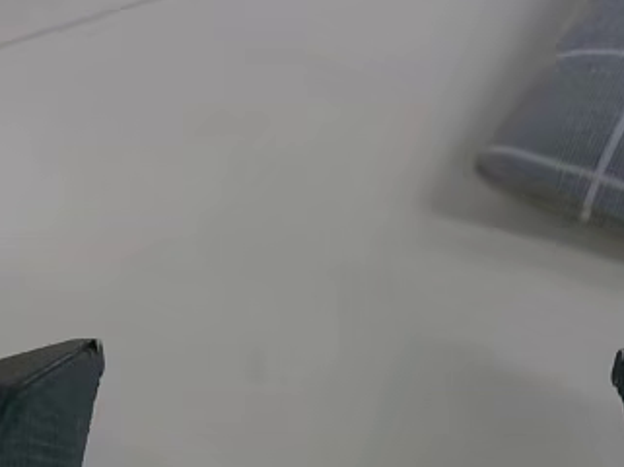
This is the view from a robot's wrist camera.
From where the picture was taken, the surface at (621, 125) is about 7.5 inches away.
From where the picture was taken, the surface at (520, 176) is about 7.6 inches away.
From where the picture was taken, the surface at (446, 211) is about 7.9 inches away.
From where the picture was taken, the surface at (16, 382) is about 2.9 inches away.
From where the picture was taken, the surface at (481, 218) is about 7.7 inches away.
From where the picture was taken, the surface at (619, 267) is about 7.0 inches away.
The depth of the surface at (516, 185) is 7.7 inches.
